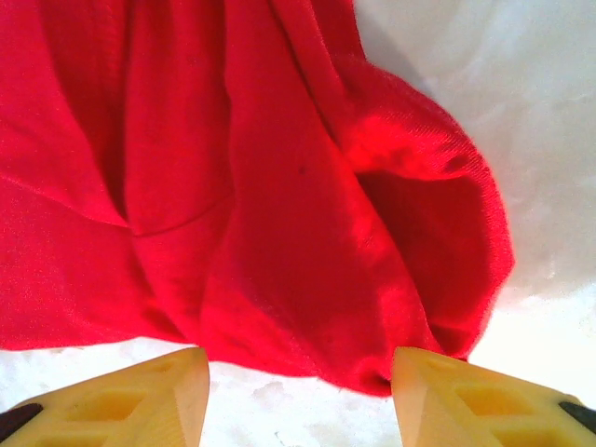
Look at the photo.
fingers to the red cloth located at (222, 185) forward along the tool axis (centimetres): 5.5
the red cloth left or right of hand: left
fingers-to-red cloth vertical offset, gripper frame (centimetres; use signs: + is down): -2.9
